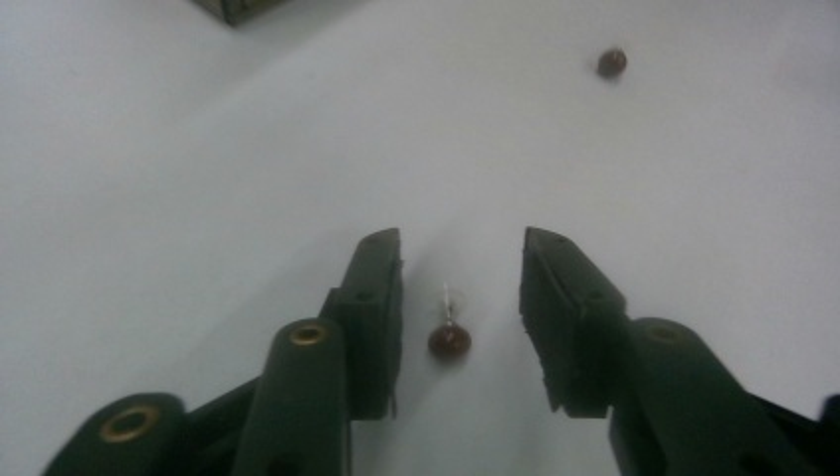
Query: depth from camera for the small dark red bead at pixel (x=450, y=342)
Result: about 11.1 cm
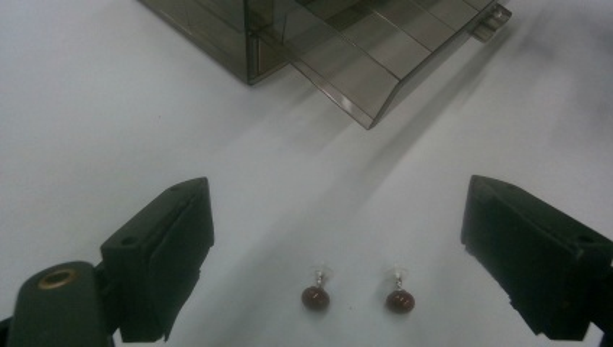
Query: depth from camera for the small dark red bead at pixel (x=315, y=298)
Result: about 12.5 cm
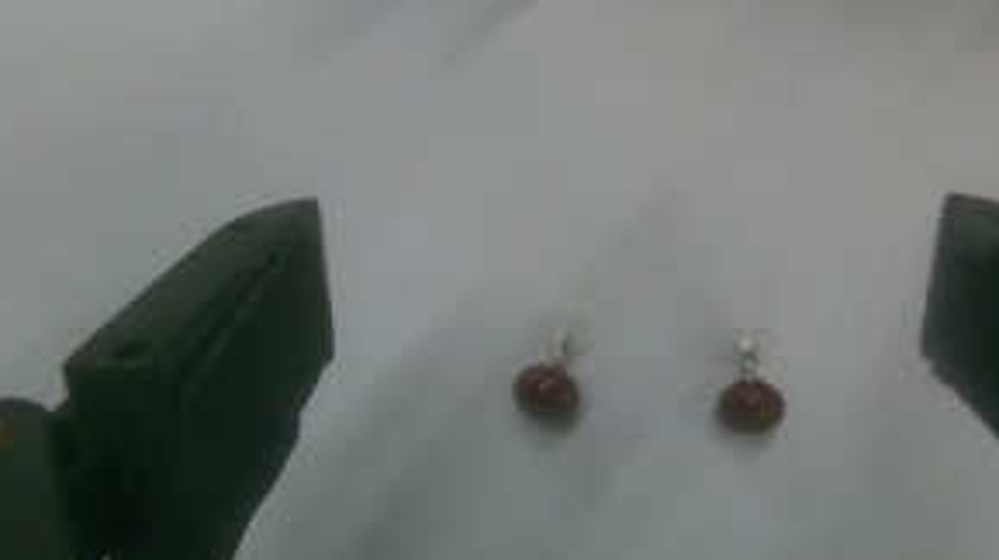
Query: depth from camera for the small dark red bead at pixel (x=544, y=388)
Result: about 12.6 cm
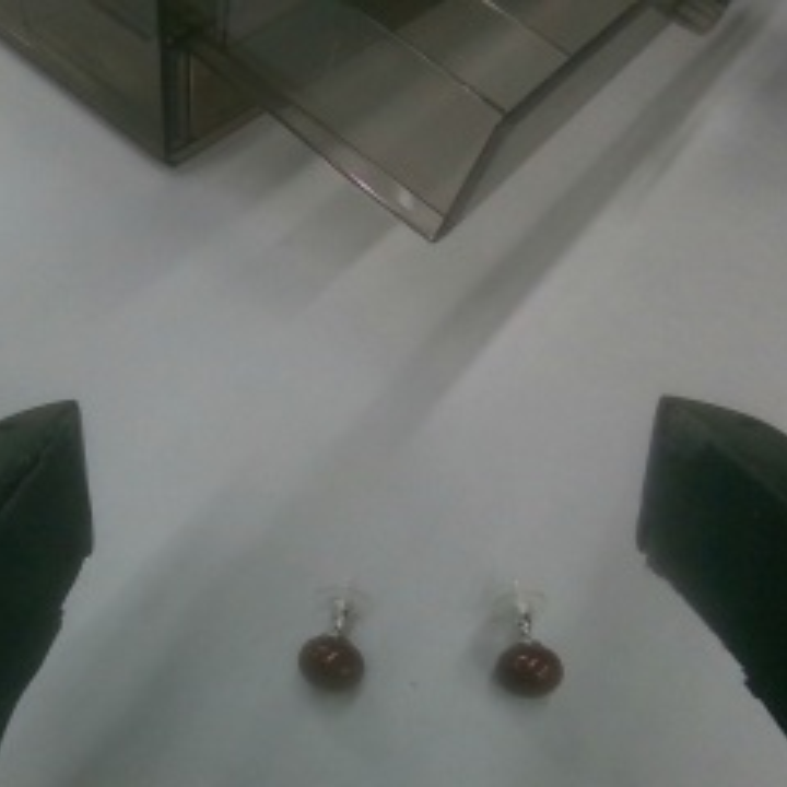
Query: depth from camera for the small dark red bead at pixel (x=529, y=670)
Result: about 12.4 cm
